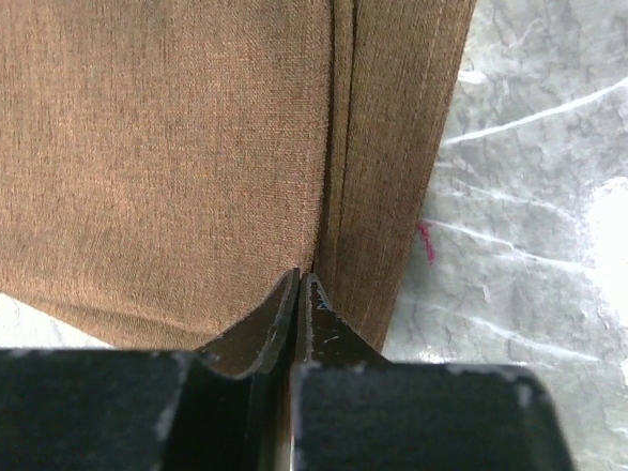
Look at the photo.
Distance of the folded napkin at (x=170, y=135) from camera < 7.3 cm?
No.
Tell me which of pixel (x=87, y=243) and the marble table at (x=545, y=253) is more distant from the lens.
Pixel (x=87, y=243).
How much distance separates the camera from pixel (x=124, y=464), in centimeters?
3 cm.
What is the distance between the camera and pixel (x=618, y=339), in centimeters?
13 cm.
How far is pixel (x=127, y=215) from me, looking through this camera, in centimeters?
19 cm.
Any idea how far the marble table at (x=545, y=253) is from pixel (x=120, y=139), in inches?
7 in.
